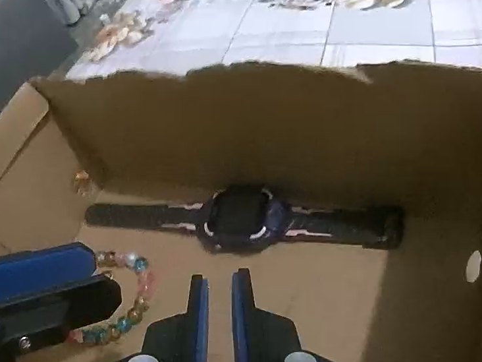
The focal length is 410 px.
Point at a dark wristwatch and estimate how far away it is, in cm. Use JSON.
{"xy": [240, 217], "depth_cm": 24.1}
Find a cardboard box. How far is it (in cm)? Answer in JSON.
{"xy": [444, 143], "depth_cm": 16.0}
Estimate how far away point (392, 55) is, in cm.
30.1
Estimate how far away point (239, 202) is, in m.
0.247
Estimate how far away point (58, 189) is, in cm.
28.5
